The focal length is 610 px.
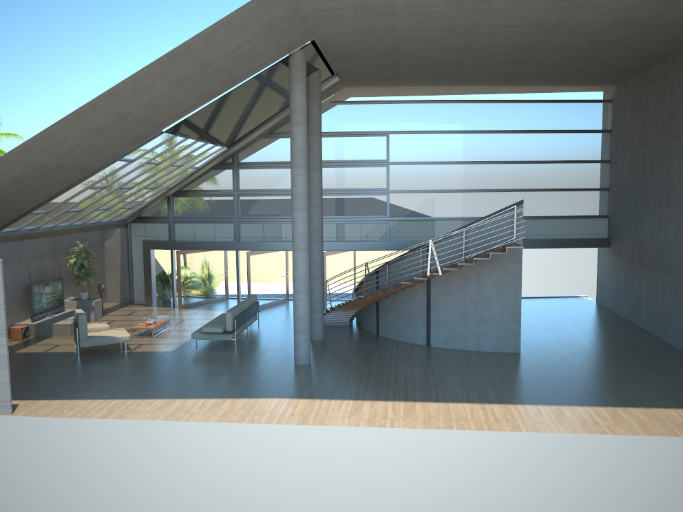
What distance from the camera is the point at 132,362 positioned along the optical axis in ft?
46.2

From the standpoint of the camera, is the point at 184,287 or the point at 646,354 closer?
the point at 646,354

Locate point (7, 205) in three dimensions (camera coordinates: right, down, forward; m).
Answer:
(-7.05, -1.07, 12.87)

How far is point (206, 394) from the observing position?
11775 mm

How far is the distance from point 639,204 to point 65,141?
14799mm

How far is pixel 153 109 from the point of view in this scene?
11.9 metres

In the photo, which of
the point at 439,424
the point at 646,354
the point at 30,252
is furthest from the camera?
the point at 30,252

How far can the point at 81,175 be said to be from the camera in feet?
44.6

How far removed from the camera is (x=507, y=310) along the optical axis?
1447 cm

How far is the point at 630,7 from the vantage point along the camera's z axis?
11.0 m

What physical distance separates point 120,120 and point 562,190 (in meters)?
14.0

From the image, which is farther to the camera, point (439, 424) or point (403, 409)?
point (403, 409)

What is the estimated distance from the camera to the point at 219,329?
15.1m

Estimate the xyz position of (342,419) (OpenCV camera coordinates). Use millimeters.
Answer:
(18, 2785, 10415)

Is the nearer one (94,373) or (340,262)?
(94,373)

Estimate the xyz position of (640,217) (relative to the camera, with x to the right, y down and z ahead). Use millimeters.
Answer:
(8414, -1075, 17176)

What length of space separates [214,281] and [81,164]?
30.6ft

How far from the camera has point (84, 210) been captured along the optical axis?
16519 mm

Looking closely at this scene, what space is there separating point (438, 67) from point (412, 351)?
749cm

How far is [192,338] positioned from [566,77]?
42.2ft

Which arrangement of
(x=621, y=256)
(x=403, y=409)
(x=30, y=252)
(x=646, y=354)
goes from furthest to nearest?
(x=621, y=256) > (x=30, y=252) > (x=646, y=354) > (x=403, y=409)

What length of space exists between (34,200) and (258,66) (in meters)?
5.82

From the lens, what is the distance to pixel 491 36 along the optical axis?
42.4ft
